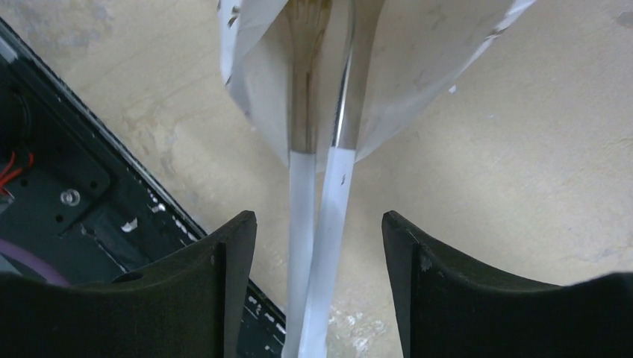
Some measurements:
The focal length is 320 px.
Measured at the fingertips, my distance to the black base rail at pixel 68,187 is 23 cm.
